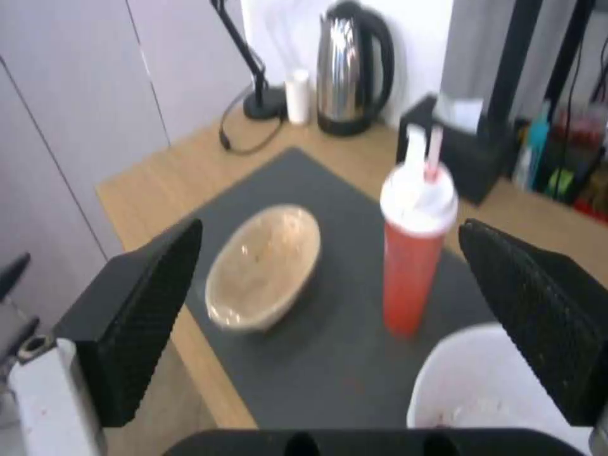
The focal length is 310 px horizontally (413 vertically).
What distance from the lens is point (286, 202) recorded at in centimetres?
67.5

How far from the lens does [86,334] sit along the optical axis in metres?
0.071

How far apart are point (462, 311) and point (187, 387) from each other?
1.114 meters

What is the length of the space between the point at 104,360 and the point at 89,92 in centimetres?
134.6

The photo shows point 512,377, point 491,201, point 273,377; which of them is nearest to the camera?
point 512,377

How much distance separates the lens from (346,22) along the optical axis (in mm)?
712

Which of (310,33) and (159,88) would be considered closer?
(310,33)

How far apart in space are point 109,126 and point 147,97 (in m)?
0.168

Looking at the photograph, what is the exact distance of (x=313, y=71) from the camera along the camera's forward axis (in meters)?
1.034

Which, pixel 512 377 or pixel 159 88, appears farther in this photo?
pixel 159 88

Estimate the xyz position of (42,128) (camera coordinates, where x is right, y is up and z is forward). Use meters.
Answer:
(-0.957, 0.267, 1.094)

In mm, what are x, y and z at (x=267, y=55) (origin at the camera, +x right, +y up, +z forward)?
(-153, 508, 1208)

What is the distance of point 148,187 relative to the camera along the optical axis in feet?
2.502

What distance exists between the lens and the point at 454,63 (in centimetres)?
71.0

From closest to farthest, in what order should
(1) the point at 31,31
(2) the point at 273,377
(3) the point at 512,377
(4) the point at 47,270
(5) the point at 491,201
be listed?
(3) the point at 512,377
(2) the point at 273,377
(5) the point at 491,201
(1) the point at 31,31
(4) the point at 47,270

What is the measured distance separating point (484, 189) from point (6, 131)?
58.23 inches

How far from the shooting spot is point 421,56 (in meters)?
0.726

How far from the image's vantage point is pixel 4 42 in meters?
0.955

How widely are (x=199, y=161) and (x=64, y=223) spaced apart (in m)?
0.885

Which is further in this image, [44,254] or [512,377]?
[44,254]

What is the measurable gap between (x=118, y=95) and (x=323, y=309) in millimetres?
1106

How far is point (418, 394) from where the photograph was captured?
12.58 inches

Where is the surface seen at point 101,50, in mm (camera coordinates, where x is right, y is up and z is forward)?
(-732, 470, 1079)
